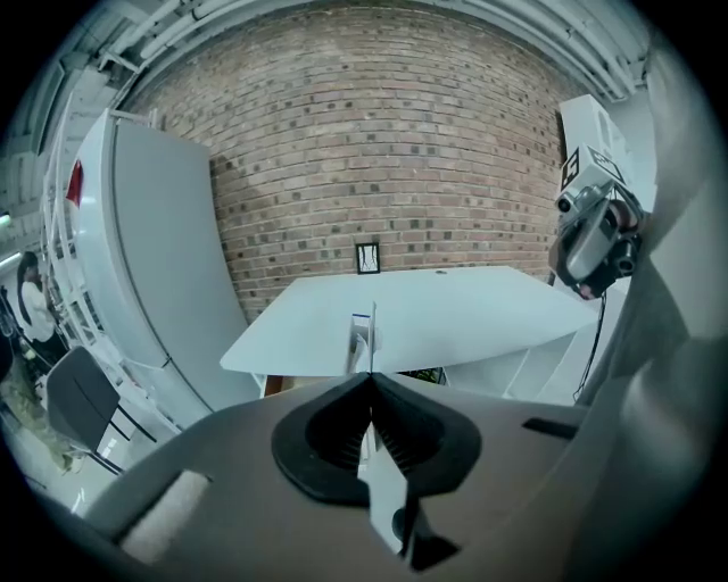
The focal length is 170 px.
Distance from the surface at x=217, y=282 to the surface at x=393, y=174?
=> Estimated: 97.9cm.
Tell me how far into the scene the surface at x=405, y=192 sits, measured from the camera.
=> About 73.9cm.
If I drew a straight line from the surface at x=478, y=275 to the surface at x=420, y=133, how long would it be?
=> That's roughly 73.4cm.
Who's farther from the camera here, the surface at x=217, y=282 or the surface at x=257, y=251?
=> The surface at x=257, y=251, by depth.
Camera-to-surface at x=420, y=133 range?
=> Maybe 62.5cm.
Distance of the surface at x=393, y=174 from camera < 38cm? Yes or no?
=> No
